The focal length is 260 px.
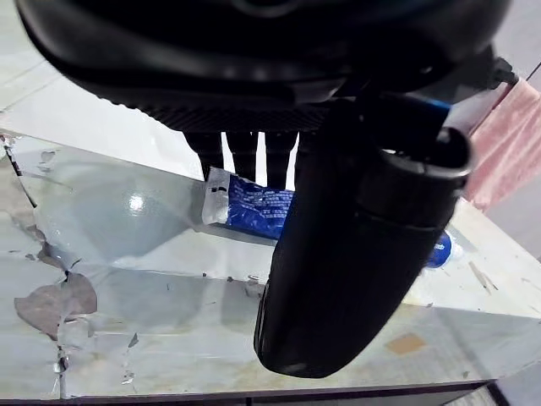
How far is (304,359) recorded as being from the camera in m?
0.070

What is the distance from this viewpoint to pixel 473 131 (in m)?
0.629

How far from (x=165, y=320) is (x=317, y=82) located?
0.432 feet

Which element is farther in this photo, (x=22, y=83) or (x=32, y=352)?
(x=22, y=83)

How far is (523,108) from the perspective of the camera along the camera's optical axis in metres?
0.599

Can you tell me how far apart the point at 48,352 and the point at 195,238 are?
9.4 centimetres

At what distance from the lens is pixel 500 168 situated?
27.68 inches

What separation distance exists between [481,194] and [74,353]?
3.085 ft

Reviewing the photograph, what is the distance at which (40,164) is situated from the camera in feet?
0.418

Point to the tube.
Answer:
(253, 208)

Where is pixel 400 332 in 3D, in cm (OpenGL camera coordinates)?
(8.9, -8.9, -19.6)

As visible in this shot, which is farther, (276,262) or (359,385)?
(359,385)

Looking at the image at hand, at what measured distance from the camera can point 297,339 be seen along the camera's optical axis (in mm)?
63

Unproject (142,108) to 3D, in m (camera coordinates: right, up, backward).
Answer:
(-0.033, 0.025, -0.060)

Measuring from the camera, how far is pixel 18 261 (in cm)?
9.5

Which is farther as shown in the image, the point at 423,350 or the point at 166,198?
the point at 423,350

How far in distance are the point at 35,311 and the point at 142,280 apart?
4.8 centimetres

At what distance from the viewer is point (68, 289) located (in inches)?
4.20
